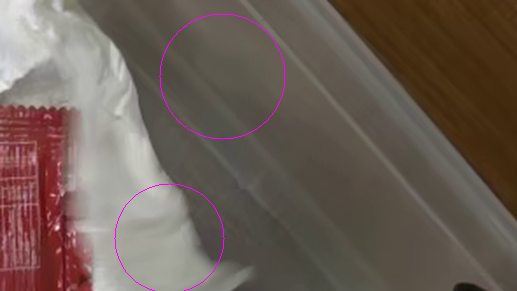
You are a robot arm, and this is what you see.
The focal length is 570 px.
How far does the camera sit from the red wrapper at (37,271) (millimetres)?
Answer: 160 millimeters
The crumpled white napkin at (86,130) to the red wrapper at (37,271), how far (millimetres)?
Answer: 43 millimeters
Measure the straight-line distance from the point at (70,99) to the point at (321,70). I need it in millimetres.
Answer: 110 millimeters
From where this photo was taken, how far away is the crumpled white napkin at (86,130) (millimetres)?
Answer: 163 millimeters
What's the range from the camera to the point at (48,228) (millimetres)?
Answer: 161 millimeters
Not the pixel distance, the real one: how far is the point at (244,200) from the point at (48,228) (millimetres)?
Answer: 78 millimeters
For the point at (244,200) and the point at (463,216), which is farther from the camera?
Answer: the point at (463,216)
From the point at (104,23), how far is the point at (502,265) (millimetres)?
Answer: 195 millimeters
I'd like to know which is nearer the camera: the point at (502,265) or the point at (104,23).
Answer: the point at (104,23)
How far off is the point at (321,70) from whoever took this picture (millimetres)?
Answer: 234 millimeters
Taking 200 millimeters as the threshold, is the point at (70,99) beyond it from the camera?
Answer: no
